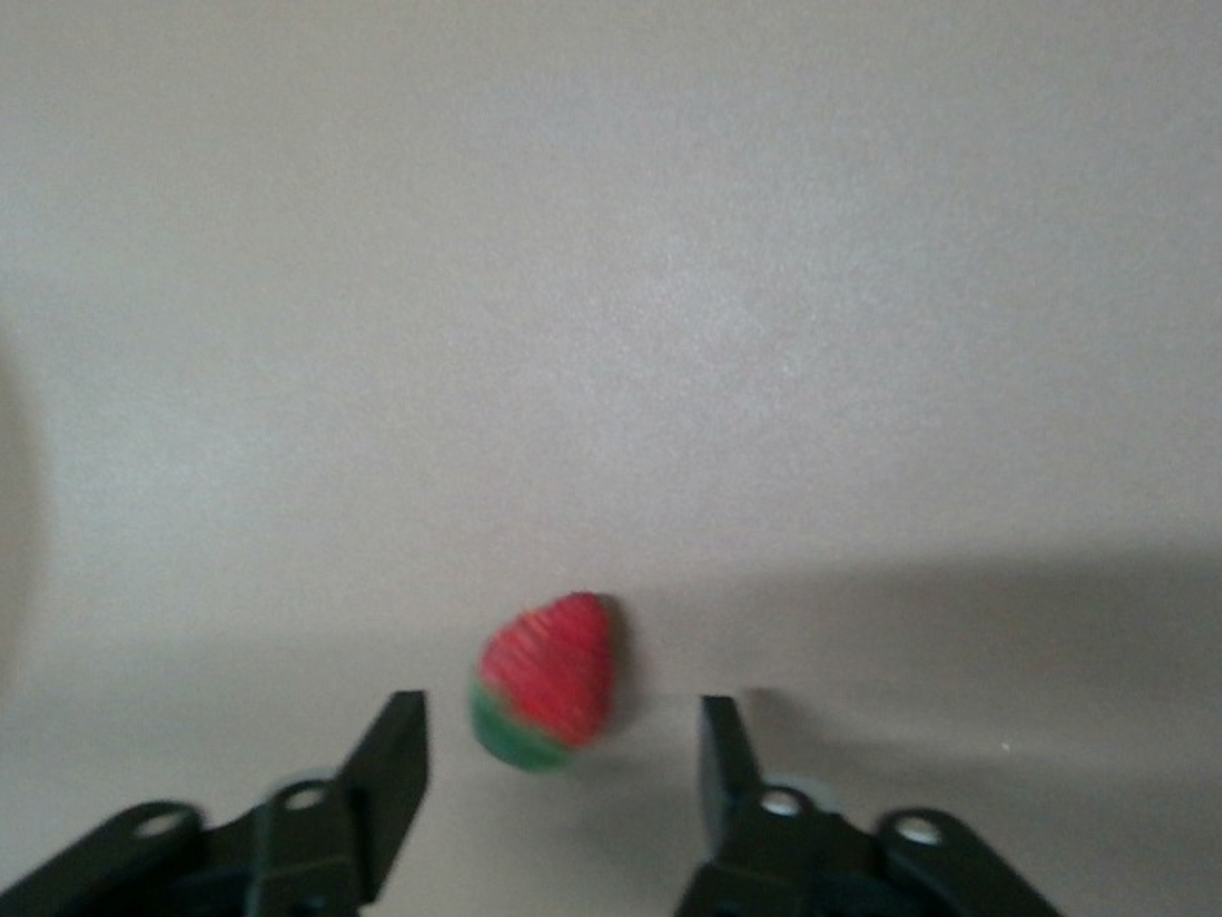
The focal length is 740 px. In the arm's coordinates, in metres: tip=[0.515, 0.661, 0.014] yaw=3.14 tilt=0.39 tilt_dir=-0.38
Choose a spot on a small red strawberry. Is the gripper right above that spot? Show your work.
Small red strawberry: at (545, 673)
Going straight down, the gripper lands at: (583, 718)
Offset right in the image ≈ -0.008 m
Offset up in the image ≈ 0.011 m
Image right, in the arm's axes = (cos(yaw), sin(yaw)) = (cos(3.14), sin(3.14)) = (-1.000, 0.002)
Image up, in the arm's axes = (-sin(yaw), cos(yaw)) = (-0.002, -1.000)
Move = offset right × image right + offset up × image up = -0.008 × (-1.000, 0.002) + 0.011 × (-0.002, -1.000) = (0.008, -0.011) m
Goal = tip + move = (0.515, 0.661) + (0.008, -0.011) = (0.523, 0.650) m
Distance to move = √(0.008² + (-0.011)²) = 0.014 m
Lined up (within 0.02 m)? 0.014 < 0.02, so yes
